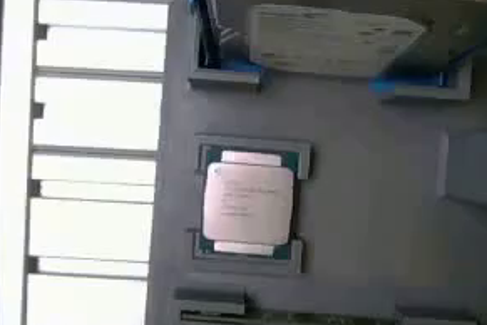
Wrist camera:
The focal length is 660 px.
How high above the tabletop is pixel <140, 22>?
0 centimeters
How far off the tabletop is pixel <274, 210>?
2 centimeters
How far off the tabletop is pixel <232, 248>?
2 centimeters
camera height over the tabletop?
34 centimeters
